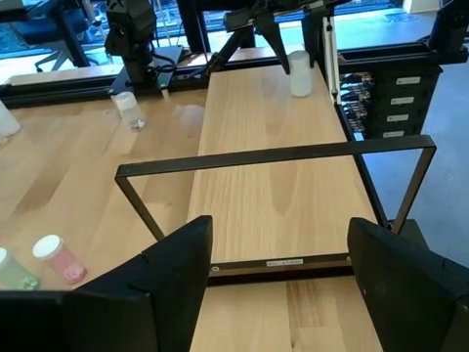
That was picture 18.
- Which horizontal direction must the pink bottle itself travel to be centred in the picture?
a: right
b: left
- a
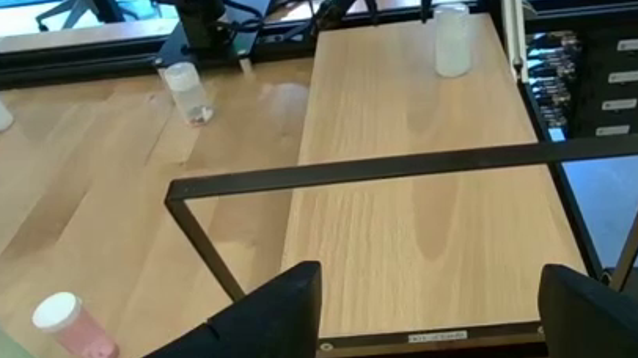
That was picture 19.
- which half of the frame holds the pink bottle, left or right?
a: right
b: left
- b
